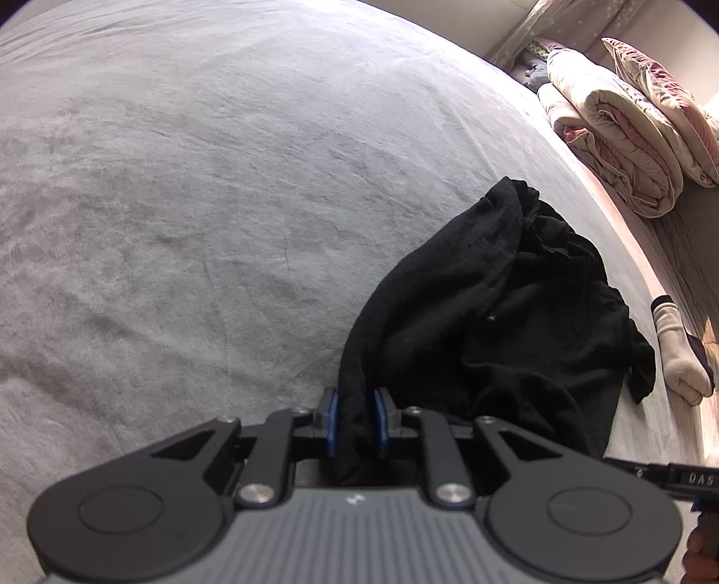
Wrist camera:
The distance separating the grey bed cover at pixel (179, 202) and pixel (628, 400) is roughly 451 mm.
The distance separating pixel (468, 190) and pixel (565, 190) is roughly 304 mm.
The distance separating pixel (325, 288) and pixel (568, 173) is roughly 622 mm.
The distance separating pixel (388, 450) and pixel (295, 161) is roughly 214 mm.
